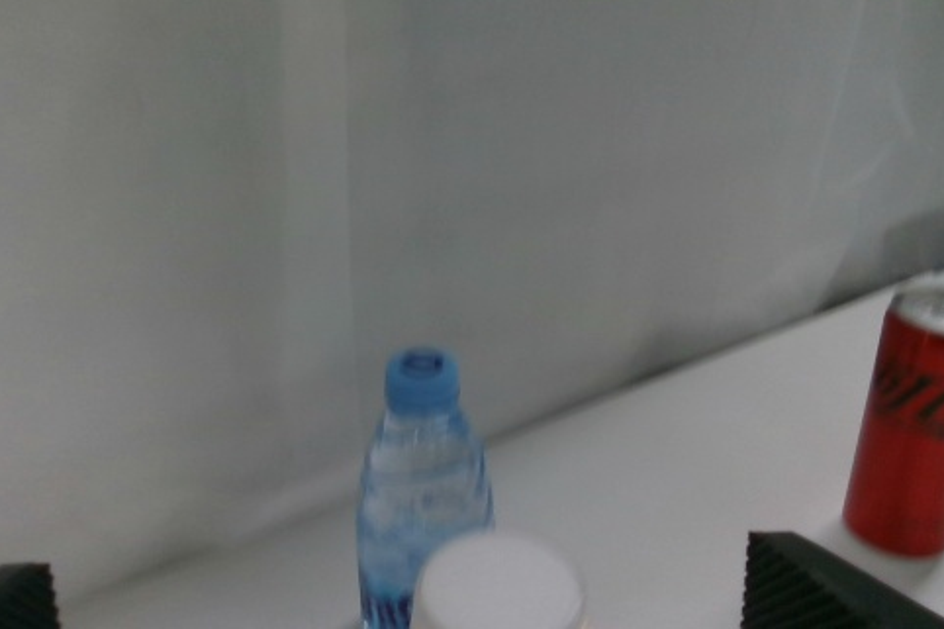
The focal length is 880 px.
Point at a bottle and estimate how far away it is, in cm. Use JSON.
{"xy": [424, 504], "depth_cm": 33.5}
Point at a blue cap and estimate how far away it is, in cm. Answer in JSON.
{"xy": [424, 385], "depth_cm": 33.5}
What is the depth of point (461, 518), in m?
0.339
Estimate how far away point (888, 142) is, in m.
0.709
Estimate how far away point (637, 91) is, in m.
0.522
